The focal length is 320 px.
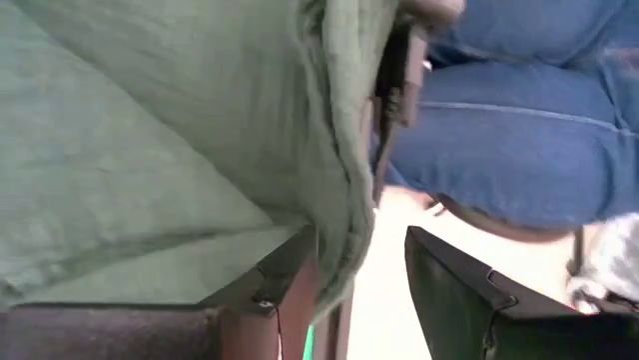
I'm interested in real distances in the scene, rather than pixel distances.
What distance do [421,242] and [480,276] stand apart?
0.021 metres

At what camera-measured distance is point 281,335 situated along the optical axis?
0.061 metres

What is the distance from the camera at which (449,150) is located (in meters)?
0.405

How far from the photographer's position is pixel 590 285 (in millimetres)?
1541

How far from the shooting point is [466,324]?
2.55 inches

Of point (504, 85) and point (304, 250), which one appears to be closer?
point (304, 250)

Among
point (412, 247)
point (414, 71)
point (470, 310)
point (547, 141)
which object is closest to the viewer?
point (470, 310)

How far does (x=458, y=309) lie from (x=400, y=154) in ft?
1.226

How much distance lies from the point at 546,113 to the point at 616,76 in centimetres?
9.7

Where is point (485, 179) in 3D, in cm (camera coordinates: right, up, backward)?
(20.8, 0.5, -41.0)

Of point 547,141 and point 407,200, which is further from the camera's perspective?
point 407,200

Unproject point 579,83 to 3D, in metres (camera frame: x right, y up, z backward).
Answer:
(0.315, 0.122, -0.392)

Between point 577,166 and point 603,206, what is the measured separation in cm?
8.0

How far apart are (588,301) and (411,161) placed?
66.70 inches

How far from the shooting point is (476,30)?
42.2cm

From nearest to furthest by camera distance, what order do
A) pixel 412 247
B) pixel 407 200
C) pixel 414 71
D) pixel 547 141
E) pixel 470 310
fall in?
pixel 470 310 < pixel 412 247 < pixel 414 71 < pixel 547 141 < pixel 407 200

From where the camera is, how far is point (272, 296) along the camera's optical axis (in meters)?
0.060

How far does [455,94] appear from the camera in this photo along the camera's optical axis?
40.5 cm

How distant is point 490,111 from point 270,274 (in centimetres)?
40.2

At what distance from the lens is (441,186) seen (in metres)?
0.440

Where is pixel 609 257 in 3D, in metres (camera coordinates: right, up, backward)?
(1.414, -0.365, -1.574)

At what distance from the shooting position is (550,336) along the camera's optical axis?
0.043 meters

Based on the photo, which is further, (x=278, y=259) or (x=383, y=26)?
(x=383, y=26)
